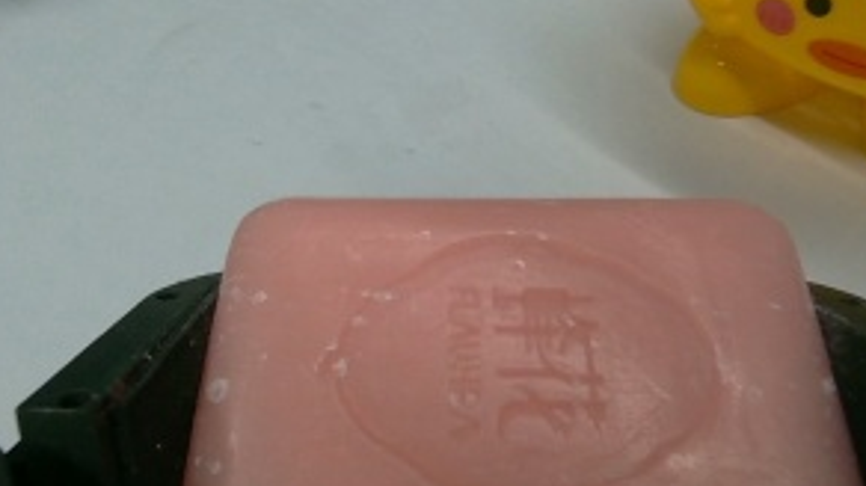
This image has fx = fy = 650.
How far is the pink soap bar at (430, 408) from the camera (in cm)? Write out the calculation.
Real size ≈ 7.4 cm
Endpoints: (201, 407), (841, 412)
Apparent size = √((841 - 201)² + (412 - 407)²) = 640 px
Depth = focal length · real size / apparent size = 650 · 7.4 / 640 = 7.5 cm
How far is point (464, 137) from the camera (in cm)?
19.0
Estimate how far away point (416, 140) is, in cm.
19.1
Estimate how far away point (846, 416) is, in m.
0.077
